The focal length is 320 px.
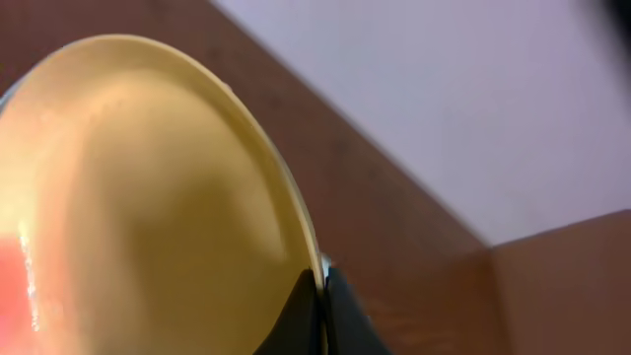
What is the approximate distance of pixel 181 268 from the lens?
0.394ft

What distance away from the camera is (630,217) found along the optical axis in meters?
0.627

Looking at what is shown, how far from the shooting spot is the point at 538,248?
715mm

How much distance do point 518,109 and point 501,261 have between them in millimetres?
402

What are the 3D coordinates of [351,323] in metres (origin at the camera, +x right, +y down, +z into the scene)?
(0.008, 0.029, 0.062)

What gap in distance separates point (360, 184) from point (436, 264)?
0.228 metres

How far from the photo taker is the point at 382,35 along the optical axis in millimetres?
473

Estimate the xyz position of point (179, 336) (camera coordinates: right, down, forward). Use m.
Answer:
(-0.051, 0.061, 0.121)

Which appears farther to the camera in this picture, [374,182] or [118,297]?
[374,182]

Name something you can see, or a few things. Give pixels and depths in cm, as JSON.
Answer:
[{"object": "yellow plate", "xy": [148, 217], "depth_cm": 12.4}]

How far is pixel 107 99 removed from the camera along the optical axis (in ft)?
0.394

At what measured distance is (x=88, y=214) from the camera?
134 millimetres

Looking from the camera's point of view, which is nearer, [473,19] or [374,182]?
[473,19]

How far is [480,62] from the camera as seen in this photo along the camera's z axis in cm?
48.4

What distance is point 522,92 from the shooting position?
50.8 cm

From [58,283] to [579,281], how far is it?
820mm

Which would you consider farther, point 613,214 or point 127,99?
point 613,214

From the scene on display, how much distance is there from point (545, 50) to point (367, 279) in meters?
0.421
